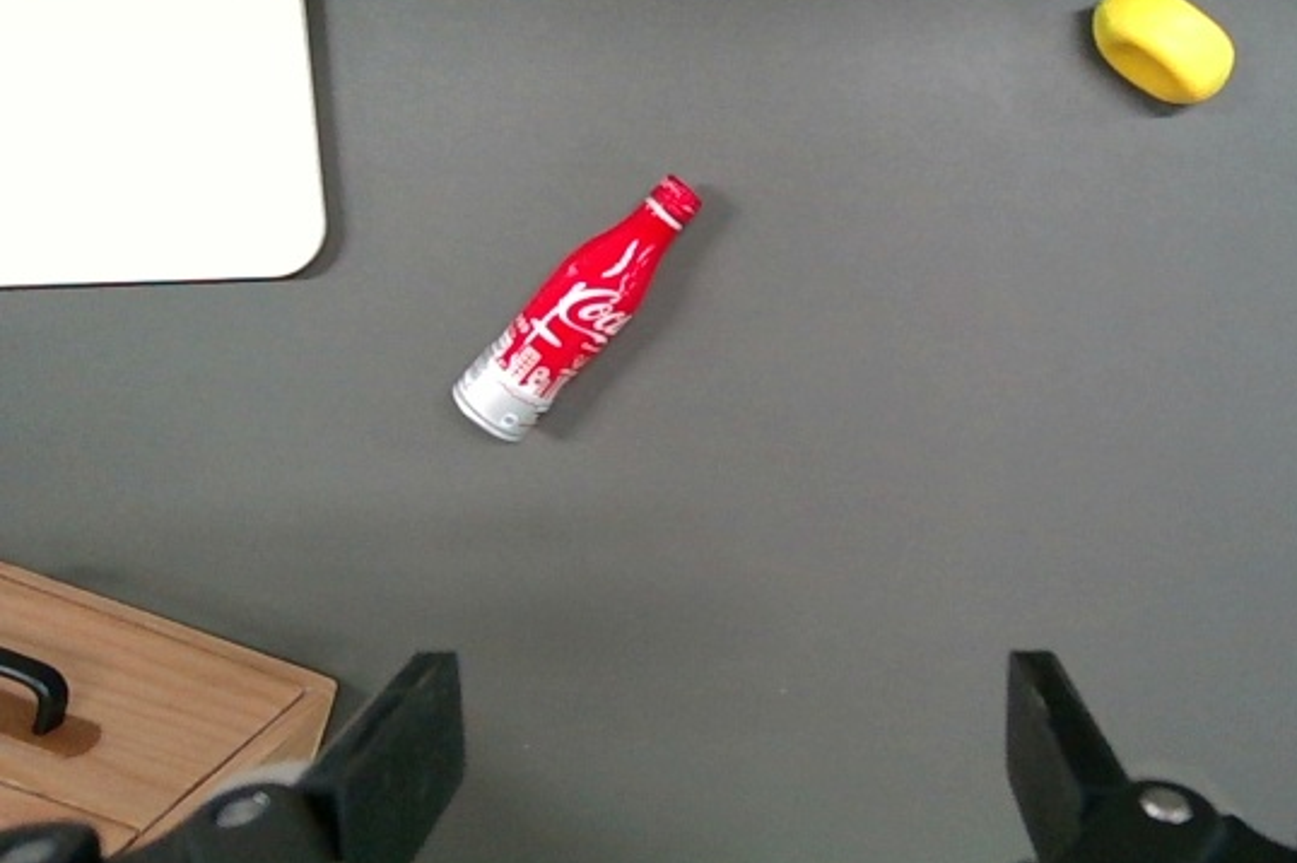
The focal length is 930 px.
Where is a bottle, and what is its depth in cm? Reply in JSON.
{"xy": [591, 295], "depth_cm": 52.4}
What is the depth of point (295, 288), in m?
0.594
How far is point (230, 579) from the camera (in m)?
0.614
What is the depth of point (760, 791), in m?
0.627
